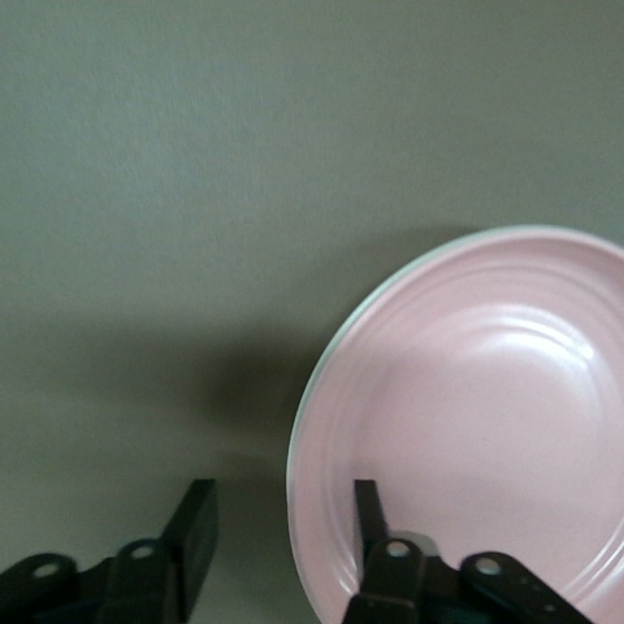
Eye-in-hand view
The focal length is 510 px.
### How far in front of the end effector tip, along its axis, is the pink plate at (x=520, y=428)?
around 6.3 cm

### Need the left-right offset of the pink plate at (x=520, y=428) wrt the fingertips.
10.3 cm to the right

